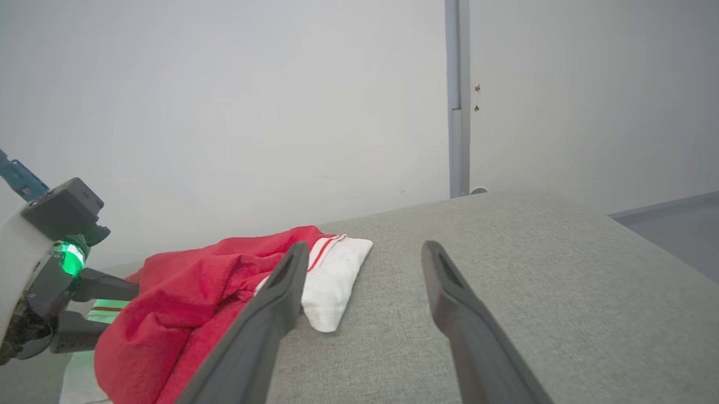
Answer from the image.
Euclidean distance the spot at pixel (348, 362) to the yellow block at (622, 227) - Can't see any yellow block
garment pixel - (365, 247)
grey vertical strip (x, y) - (457, 95)
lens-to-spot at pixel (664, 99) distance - 0.625 metres
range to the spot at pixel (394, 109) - 0.499 metres
